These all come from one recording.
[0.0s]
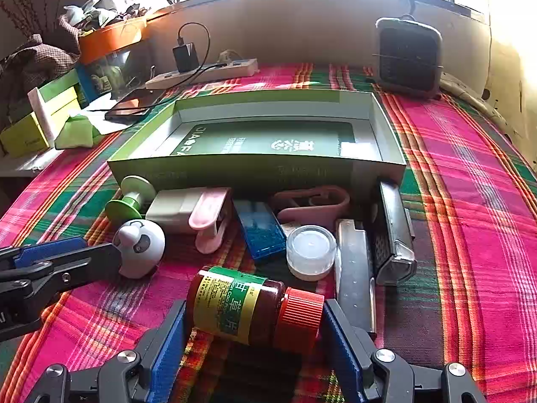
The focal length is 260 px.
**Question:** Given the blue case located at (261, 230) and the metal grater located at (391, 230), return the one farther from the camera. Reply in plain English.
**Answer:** The blue case, I'd say.

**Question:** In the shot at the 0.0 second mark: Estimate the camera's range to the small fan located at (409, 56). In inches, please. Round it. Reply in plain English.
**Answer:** 11 inches or so.

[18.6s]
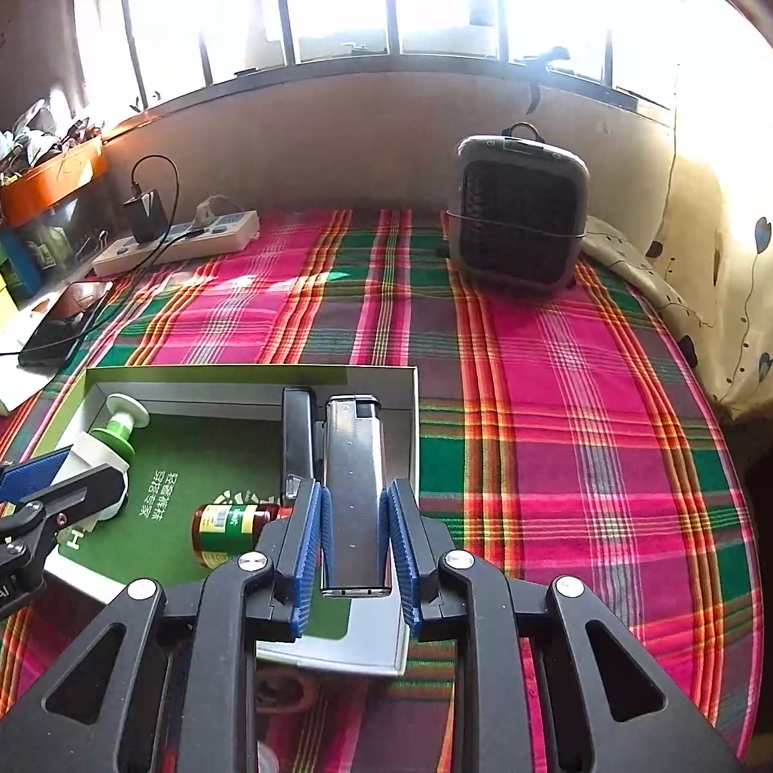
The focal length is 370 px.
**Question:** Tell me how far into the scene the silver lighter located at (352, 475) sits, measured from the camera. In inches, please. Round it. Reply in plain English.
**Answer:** Looks like 5 inches.

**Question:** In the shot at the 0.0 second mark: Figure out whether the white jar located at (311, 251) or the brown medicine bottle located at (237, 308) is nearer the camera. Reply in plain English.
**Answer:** That would be the brown medicine bottle.

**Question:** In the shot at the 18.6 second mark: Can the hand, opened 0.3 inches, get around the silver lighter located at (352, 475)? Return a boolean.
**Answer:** false

